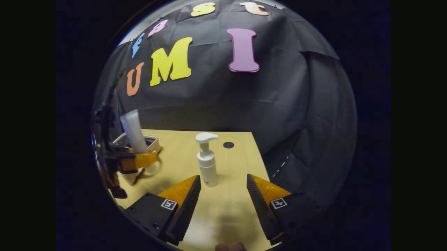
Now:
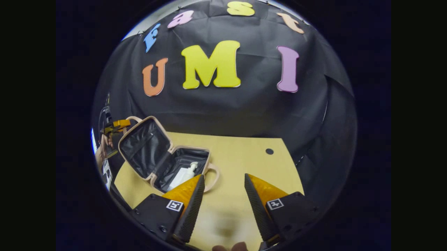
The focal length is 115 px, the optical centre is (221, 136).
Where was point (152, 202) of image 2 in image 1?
on the gripper
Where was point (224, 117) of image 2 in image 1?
[182, 109]
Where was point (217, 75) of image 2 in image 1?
[173, 69]
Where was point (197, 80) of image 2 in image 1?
[159, 77]
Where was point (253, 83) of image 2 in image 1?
[202, 70]
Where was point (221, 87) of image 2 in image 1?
[176, 79]
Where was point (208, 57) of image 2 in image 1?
[167, 55]
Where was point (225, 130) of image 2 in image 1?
[185, 123]
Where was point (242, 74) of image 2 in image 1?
[193, 63]
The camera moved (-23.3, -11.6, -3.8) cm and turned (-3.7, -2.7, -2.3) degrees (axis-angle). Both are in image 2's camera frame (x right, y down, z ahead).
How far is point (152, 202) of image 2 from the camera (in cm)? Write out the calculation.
Same point in image 1: it moves with the camera, so can't triangulate
Estimated depth: about 6.7 cm
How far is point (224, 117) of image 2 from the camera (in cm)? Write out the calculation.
Same point in image 1: (182, 109)
Lens distortion: too large to triangulate
Estimated depth: about 73.3 cm
